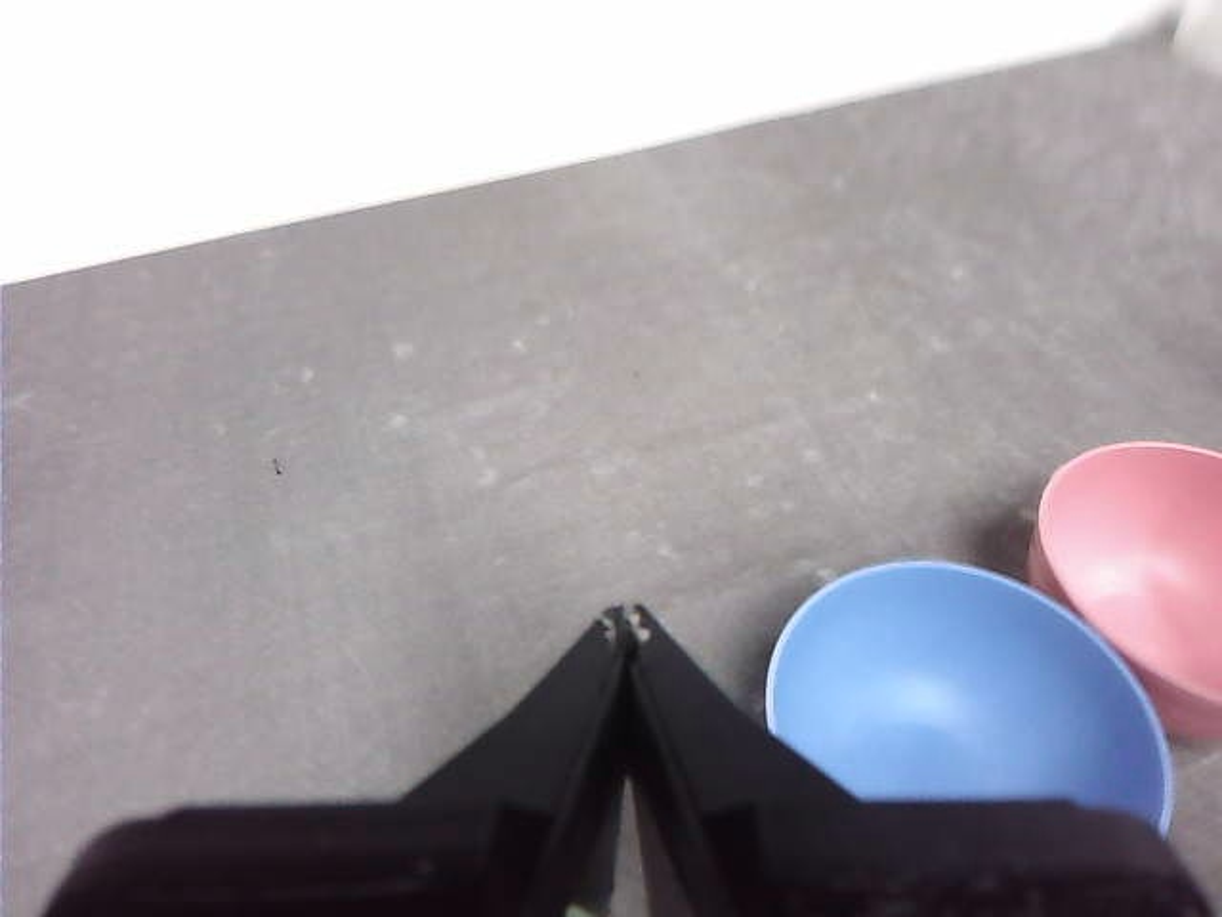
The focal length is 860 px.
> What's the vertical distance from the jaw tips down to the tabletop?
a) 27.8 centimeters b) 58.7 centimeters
a
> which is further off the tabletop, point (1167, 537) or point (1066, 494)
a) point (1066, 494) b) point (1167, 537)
a
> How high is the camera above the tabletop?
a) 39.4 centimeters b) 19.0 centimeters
a
